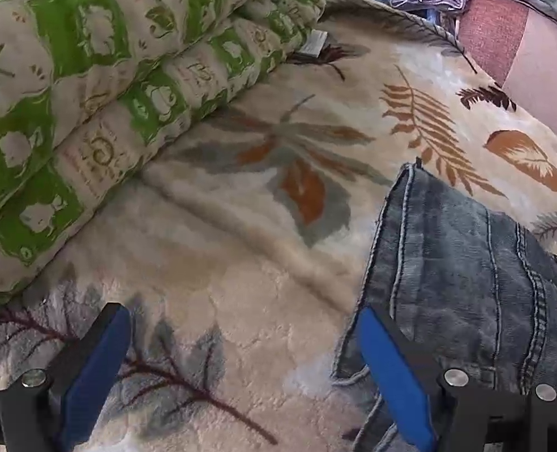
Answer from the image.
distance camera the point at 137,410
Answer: 12.6 cm.
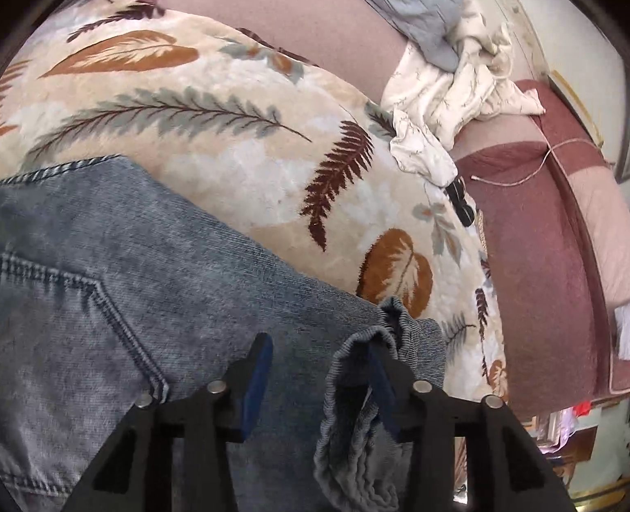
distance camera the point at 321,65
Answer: 33.0 cm.
